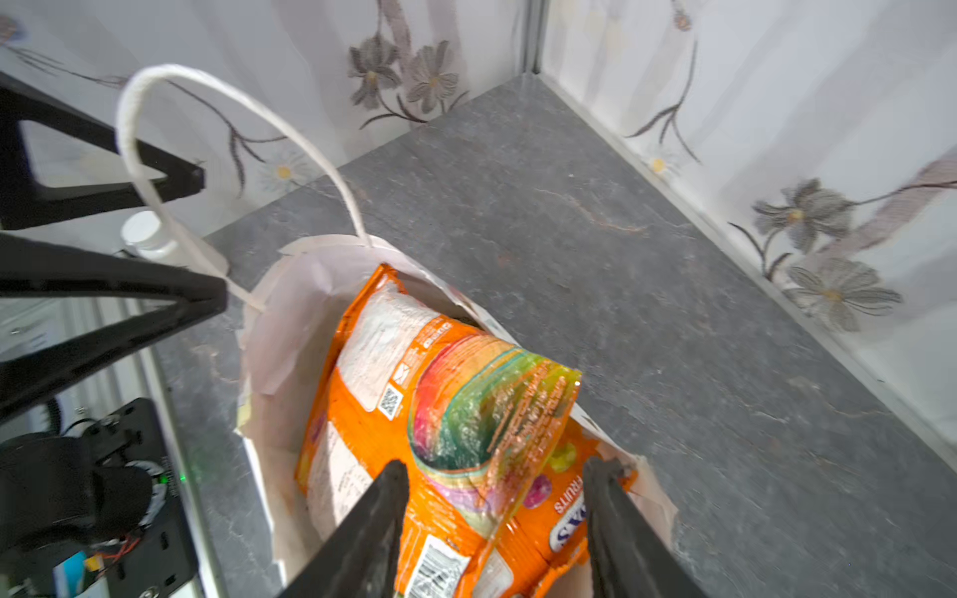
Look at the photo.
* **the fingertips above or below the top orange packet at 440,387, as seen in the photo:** below
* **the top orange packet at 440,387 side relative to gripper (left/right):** left
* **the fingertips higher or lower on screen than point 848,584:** higher
